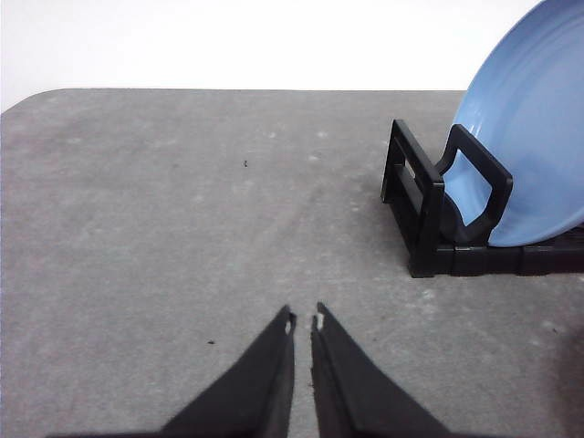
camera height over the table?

20.7 cm.

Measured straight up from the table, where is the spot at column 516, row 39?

14.2 cm.

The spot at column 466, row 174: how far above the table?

4.0 cm.

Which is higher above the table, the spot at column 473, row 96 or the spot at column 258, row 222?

The spot at column 473, row 96.

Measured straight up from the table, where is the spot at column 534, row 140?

7.6 cm.

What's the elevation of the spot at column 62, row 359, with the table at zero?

0.0 cm.

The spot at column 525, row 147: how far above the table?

6.9 cm.

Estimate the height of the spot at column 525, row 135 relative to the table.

7.5 cm.

